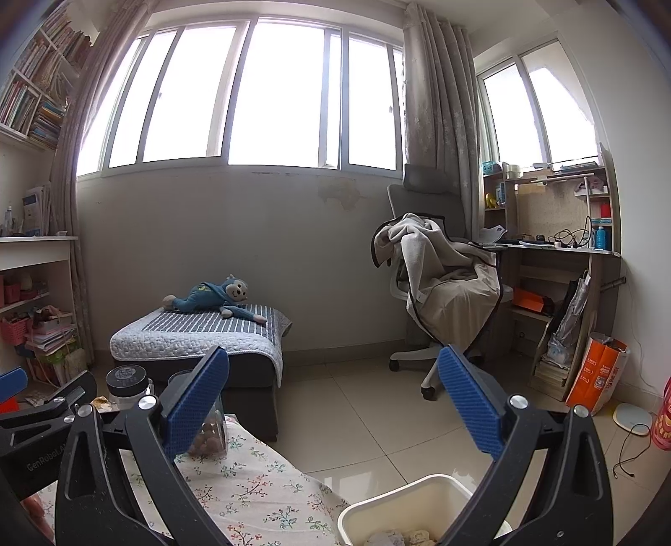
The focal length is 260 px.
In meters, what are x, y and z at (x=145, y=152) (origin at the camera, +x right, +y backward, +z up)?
(-1.046, -1.017, 0.672)

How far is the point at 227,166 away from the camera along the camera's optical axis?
1.157 meters

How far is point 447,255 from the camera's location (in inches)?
41.68

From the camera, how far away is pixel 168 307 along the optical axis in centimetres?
89.6

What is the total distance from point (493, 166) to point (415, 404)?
1600mm

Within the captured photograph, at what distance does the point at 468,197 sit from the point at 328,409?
1.373 m

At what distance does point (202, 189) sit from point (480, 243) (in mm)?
1593

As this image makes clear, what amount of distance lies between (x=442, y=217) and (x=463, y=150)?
21.60 inches

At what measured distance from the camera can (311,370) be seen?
1308 millimetres

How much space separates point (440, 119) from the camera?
1303 mm

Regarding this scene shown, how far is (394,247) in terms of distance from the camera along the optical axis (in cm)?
120.2

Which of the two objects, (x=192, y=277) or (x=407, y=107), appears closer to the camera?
(x=192, y=277)

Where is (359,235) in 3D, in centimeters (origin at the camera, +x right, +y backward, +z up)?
(12.9, -140.2, 21.4)

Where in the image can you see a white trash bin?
[415, 513]

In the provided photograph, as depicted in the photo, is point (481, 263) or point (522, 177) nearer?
point (481, 263)

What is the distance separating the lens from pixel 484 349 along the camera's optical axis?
4.406 ft

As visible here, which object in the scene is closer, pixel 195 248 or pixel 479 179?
pixel 195 248

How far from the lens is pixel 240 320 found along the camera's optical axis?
877 mm
